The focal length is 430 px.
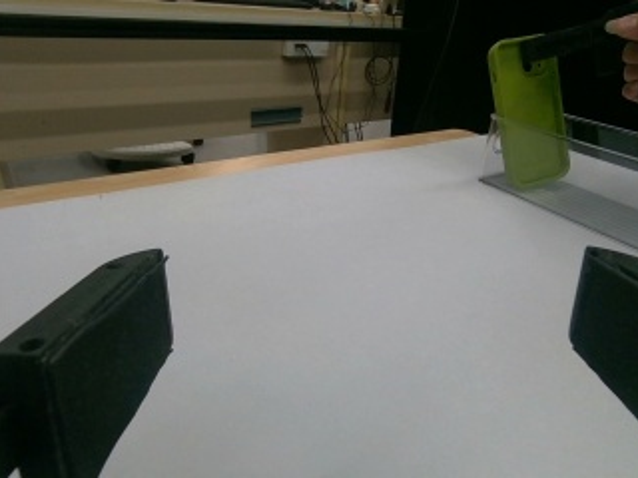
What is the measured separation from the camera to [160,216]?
0.361m

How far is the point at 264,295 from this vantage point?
0.902ft

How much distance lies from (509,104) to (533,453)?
37.5cm

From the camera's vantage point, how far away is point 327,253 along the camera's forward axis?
0.326 metres

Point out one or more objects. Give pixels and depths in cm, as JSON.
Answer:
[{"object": "case", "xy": [529, 110], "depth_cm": 46.5}]

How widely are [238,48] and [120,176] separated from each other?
43.02 inches

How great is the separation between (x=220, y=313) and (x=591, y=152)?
0.346 metres

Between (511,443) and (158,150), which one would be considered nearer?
(511,443)

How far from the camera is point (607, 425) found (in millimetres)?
202

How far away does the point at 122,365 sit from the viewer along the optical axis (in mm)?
76

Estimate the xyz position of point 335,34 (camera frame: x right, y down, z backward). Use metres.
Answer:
(0.049, -0.585, -1.234)

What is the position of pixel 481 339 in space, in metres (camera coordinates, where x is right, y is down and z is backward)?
(0.095, 0.059, -0.251)

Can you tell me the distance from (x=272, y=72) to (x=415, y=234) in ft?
4.317

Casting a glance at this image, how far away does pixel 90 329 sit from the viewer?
6.7 centimetres

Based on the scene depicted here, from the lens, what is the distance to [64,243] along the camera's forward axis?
1.025ft

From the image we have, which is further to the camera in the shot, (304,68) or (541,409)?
(304,68)

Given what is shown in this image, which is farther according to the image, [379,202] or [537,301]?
[379,202]

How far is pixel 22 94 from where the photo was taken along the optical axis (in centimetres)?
117.2
